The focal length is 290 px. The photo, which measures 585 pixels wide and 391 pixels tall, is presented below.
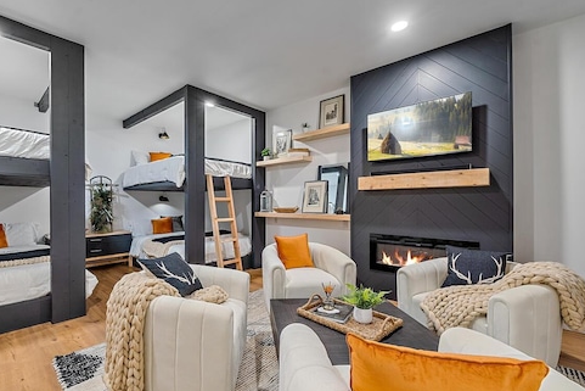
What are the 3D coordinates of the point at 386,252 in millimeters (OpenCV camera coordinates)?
(1056, 686, 3496)

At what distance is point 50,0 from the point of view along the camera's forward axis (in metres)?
2.09

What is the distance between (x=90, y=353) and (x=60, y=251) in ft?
3.45

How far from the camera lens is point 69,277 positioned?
8.08ft

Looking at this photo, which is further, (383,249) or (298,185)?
(298,185)

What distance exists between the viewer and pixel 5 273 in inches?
86.2

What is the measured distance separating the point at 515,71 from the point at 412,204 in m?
1.51

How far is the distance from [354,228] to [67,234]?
3.15 meters

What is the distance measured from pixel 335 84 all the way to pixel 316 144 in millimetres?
810

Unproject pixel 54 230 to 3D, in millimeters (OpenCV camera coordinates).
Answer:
(-2207, 329, 2366)

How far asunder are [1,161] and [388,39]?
12.1 feet

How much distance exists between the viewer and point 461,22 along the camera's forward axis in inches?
111

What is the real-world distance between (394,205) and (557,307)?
1.65m

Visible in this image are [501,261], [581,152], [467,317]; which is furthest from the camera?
[581,152]

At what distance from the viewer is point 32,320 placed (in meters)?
2.27

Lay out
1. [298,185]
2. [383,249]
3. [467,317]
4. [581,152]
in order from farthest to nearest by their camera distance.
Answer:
[298,185]
[383,249]
[581,152]
[467,317]

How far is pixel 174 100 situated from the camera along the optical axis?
392 cm

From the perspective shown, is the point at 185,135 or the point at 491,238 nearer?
the point at 491,238

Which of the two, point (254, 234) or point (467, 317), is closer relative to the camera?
point (467, 317)

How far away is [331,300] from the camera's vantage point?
6.51ft

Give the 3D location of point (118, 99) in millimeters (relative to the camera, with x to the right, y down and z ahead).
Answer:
(-2626, -1425, 4055)

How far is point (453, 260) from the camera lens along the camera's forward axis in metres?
2.49

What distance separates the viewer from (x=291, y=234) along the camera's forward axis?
4508 millimetres
